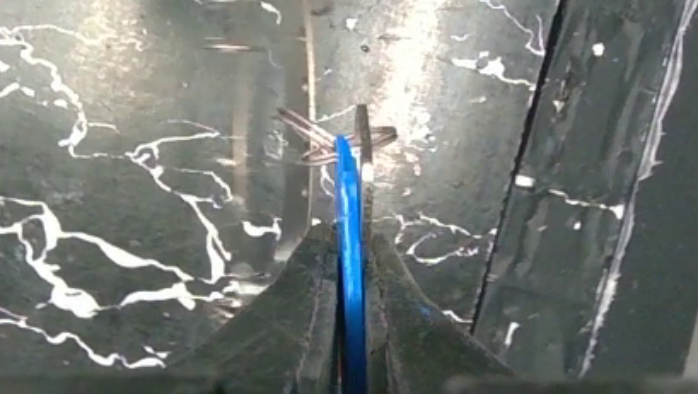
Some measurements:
Would you say pixel <570, 370> is behind pixel <33, 137>, depth-wise, from the camera's view?
yes
Need depth of pixel <545, 168> from the camera. (in cm) Reply in plain English.
Close to 37.0 centimetres.
Work out how far pixel <625, 225> is from the camera's viewpoint. (in cm) Reply in plain English.
37.8 centimetres, roughly.
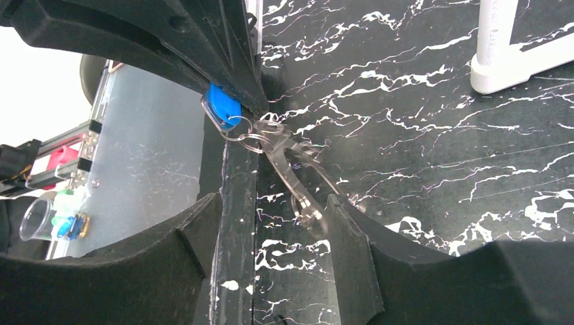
Would you say pixel <466, 234> is behind pixel <181, 44>, depth-wise, from the camera's view?
yes
Need depth of pixel <321, 94> from the camera. (in cm) Reply in plain English.
Close to 44.4 centimetres.
Work out how far pixel <162, 147> is from the camera's viewpoint. (in cm) Reply in plain English.
59.9 centimetres, roughly.
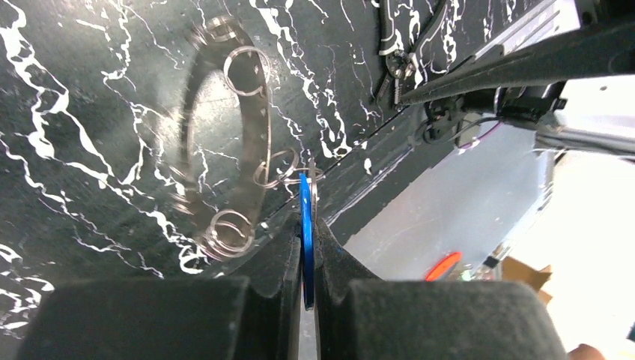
Would you say pixel <426, 145> is behind pixel <34, 121>, depth-wise, from the camera's view?
yes
Need depth of pixel <42, 232> from the camera. (in cm) Reply in plain English.
Close to 25.8 centimetres.
Work out how far pixel <595, 267> is from the camera's viewpoint. (in cm) Reply in plain English.
202.0 centimetres, roughly.
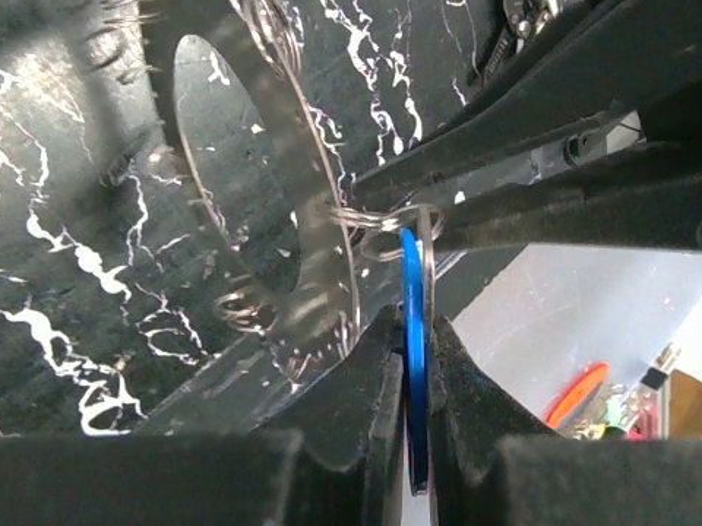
Would you say pixel <56, 219> is behind pixel <255, 366>, depth-wise, from the camera's view?
no
Need depth of pixel <373, 116> from the camera. (in cm) Reply in plain English.
Close to 36.1 centimetres.
Work out how far pixel <478, 351> is from the camera's viewpoint. (in cm) Reply in plain English.
52.2 centimetres, roughly.
